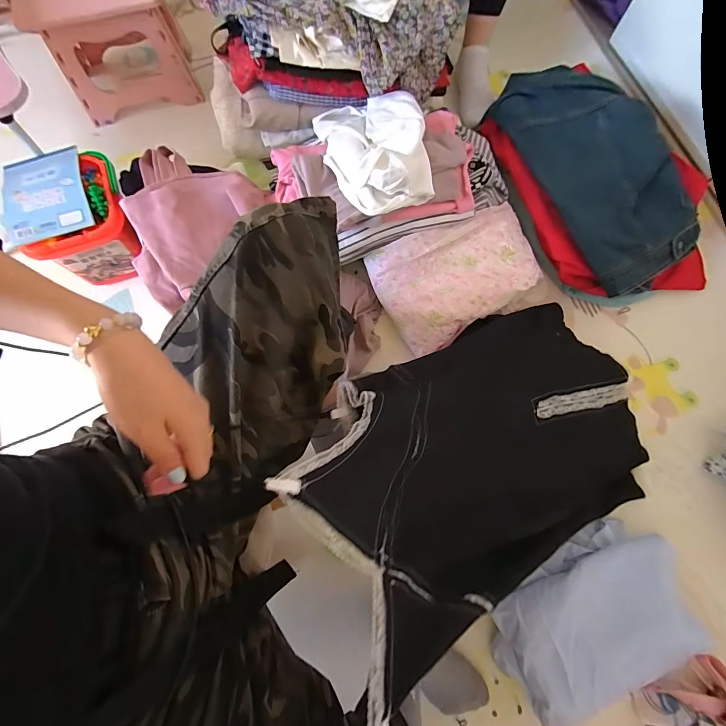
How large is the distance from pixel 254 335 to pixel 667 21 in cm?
107.3

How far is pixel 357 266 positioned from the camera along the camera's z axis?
79.4cm

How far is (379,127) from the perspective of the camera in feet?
2.228

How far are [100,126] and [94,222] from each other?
438mm

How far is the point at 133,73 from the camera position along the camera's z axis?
963 millimetres

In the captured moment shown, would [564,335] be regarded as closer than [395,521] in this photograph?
No

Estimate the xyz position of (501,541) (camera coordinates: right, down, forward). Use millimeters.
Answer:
(165, 212, 438)

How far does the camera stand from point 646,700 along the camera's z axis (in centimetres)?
59.9

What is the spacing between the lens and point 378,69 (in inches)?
25.88

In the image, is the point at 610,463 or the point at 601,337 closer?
the point at 610,463

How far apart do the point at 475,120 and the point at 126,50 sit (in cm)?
89.6

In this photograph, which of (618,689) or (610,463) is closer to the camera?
(618,689)

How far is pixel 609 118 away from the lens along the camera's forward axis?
2.340 feet

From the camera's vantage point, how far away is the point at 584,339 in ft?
2.461

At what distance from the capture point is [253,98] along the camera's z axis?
729 millimetres

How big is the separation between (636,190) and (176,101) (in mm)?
1050

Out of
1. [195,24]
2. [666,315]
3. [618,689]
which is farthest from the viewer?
[195,24]

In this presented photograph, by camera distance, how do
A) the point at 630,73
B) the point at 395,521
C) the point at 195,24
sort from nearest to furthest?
the point at 395,521
the point at 630,73
the point at 195,24

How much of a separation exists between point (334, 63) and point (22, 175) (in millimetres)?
587

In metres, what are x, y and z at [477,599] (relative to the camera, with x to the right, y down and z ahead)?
(0.121, 0.249, 0.389)

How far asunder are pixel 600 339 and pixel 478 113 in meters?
0.594

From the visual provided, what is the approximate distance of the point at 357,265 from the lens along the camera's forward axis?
795 millimetres

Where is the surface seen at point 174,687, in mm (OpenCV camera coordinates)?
(-160, 274, 312)
